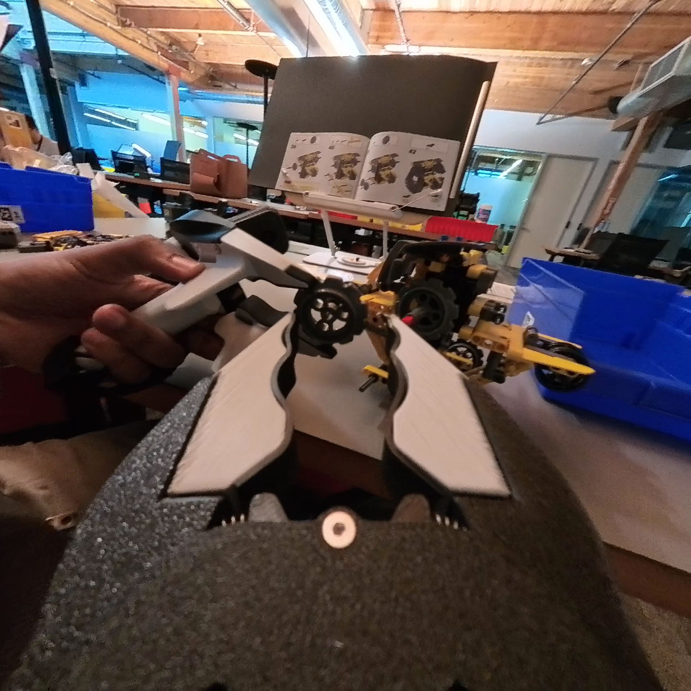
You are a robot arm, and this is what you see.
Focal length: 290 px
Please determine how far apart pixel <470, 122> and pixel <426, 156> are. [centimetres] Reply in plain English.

A string stretched from pixel <470, 122> to pixel <426, 156> would measure 9.7 centimeters.

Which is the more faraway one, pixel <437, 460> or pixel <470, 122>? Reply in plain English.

Between pixel <437, 460> and pixel <470, 122>, the one lying at greater depth is pixel <470, 122>.

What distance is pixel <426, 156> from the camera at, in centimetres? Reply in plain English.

Pixel <426, 156> sits 54.8 centimeters from the camera.

